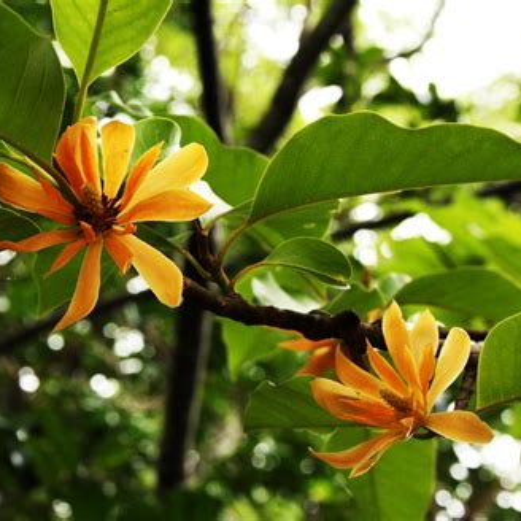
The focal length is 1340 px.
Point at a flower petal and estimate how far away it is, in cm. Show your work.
Position in the image: (167, 207)
Edges: (119, 216), (208, 202)
Apparent span = √((208 - 119)² + (216 - 202)²) = 90 px
Physical span ≈ 3.0 cm
Distance = focal length × physical span / apparent span = 1340 × 3.0 / 90 = 44.7 cm
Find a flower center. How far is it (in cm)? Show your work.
Position in the image: (97, 210)
Edges: (81, 200), (115, 221)
Apparent span = √((115 - 81)² + (221 - 200)²) = 40 px
Physical span ≈ 1.3 cm
Distance = focal length × physical span / apparent span = 1340 × 1.3 / 40 = 43.5 cm
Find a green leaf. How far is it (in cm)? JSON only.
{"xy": [469, 293], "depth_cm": 58.4}
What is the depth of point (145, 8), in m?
0.459
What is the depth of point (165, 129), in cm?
49.7
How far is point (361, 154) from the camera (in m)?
0.474
